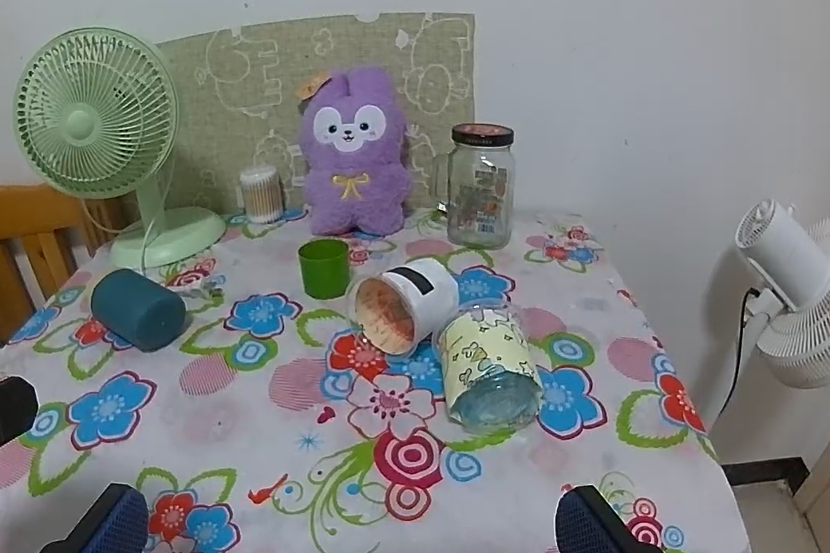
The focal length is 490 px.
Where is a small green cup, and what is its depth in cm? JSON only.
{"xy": [323, 268], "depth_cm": 48.1}
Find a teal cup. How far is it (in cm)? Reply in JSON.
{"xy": [137, 310], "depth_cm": 42.9}
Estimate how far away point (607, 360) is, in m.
0.390
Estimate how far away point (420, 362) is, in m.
0.408
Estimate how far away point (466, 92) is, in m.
0.591
